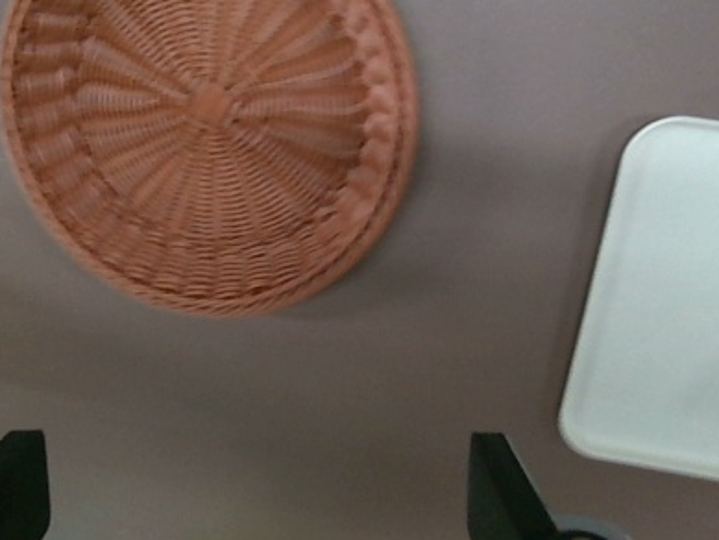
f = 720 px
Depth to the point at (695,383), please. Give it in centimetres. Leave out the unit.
55.2
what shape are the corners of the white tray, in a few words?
Smoothly rounded
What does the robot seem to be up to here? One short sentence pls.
The gripper is open above a surface with empty containers, but no clear task is visible yet.
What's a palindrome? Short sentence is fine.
A palindrome is a word or phrase that reads the same forwards and backwards.
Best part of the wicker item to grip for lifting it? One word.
Rim
